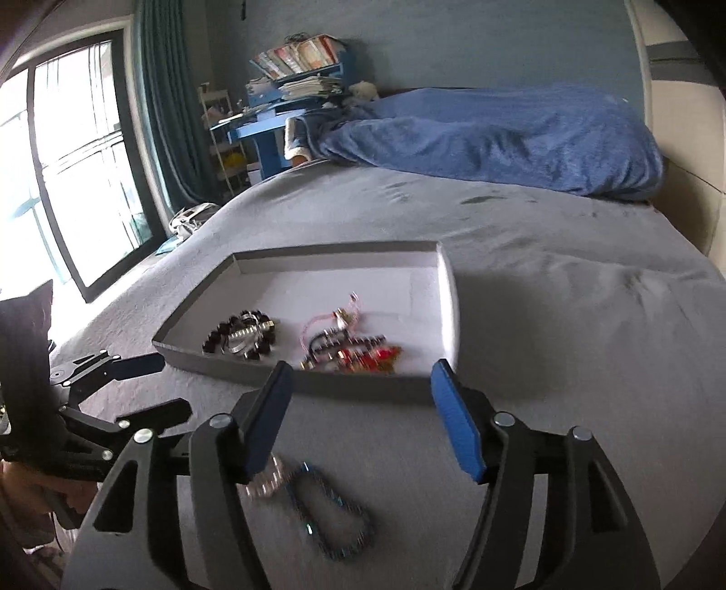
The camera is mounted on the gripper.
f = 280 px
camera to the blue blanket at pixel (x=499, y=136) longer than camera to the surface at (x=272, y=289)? yes
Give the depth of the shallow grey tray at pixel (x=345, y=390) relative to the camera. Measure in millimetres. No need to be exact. Roughly 193 mm.
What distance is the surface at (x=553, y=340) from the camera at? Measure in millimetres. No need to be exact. About 213 mm from the camera.
